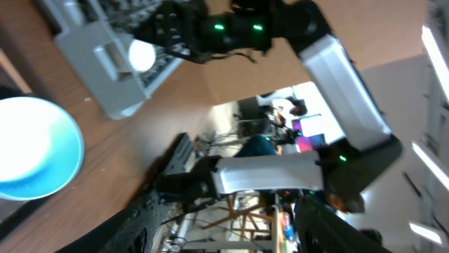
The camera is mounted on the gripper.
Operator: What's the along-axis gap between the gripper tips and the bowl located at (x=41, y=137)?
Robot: approx. 20.0cm
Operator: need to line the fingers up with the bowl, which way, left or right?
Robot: left
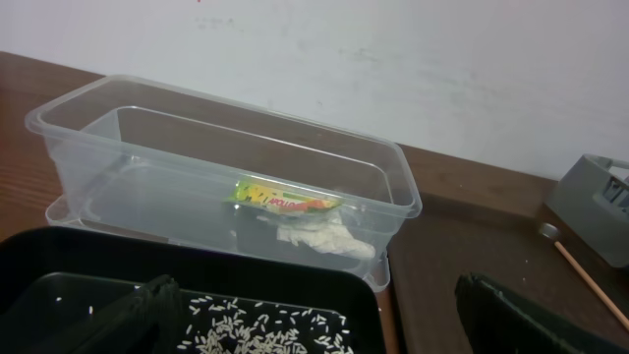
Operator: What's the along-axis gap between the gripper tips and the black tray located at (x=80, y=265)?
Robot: approx. 11.8cm
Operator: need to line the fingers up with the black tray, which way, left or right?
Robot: left
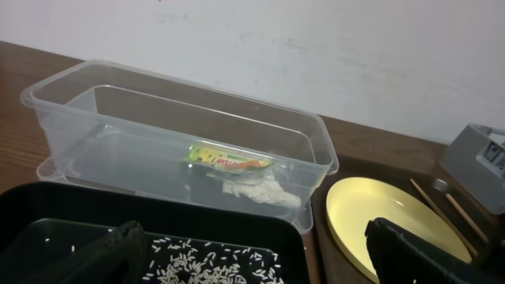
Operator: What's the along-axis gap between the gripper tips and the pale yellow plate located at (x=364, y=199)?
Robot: approx. 23.6cm
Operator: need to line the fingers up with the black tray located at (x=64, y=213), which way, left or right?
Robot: left
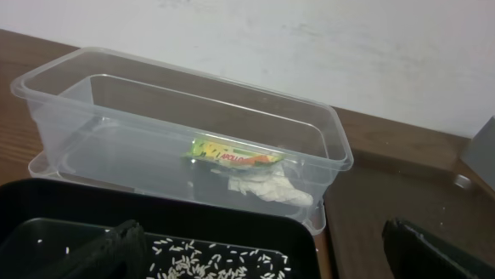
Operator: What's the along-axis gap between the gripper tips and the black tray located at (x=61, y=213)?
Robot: approx. 11.8cm
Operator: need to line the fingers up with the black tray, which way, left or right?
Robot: left
